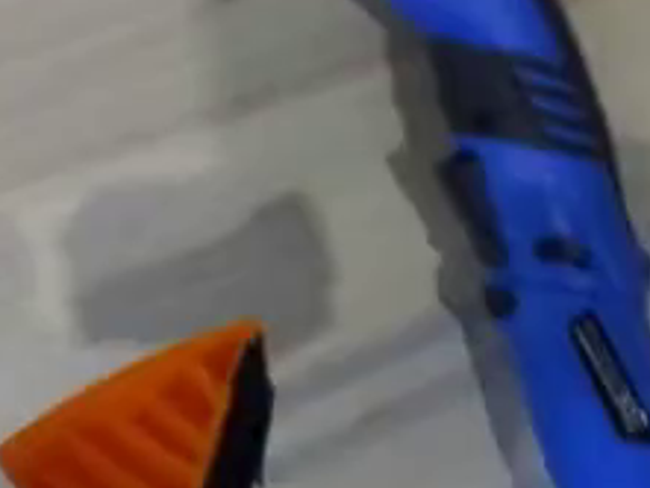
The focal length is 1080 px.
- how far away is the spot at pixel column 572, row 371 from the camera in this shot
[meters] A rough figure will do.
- 0.31 meters or so.
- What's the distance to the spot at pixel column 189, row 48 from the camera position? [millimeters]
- 311 millimeters or so.
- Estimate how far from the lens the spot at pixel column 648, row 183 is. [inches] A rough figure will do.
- 14 inches.
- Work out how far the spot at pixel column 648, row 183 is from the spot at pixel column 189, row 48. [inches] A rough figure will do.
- They're about 6 inches apart.
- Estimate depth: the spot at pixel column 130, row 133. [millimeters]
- About 311 millimeters.
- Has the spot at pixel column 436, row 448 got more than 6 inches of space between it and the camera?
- Yes
